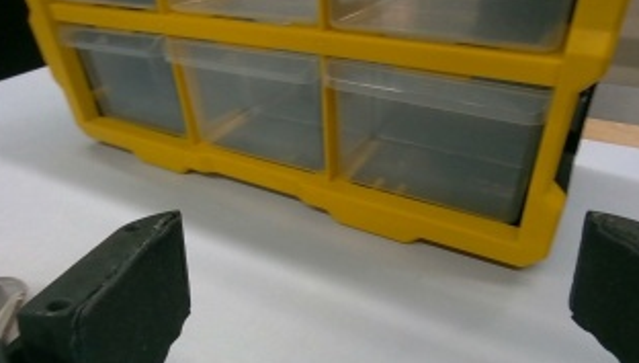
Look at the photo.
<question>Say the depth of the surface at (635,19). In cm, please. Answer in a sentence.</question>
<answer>The distance between the lens and the surface at (635,19) is 113.0 centimeters.</answer>
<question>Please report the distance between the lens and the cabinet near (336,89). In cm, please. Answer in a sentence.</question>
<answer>Seen from the camera, the cabinet near (336,89) lies at a depth of 24.5 centimeters.</answer>
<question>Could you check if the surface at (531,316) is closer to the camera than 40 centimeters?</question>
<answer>yes</answer>
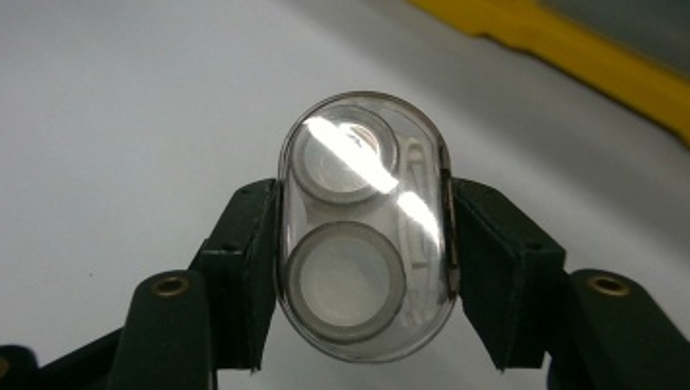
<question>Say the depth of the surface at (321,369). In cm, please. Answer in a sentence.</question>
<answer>The distance between the lens and the surface at (321,369) is 15.2 centimeters.</answer>
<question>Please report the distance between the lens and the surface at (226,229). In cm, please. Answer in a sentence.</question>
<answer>Seen from the camera, the surface at (226,229) lies at a depth of 7.9 centimeters.</answer>
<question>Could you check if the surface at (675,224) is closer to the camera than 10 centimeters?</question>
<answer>no</answer>
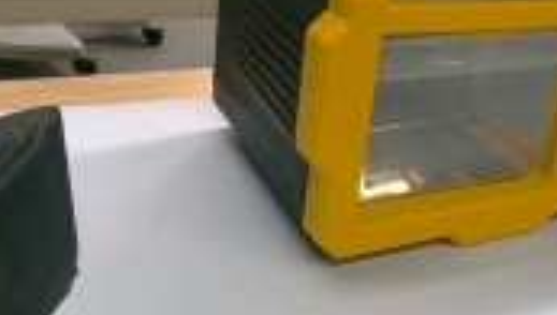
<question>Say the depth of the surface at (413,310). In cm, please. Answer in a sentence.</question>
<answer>The distance between the lens and the surface at (413,310) is 29.1 centimeters.</answer>
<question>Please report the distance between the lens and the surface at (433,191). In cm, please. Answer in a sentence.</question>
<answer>Seen from the camera, the surface at (433,191) lies at a depth of 32.4 centimeters.</answer>
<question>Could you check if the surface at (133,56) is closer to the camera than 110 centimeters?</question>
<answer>no</answer>
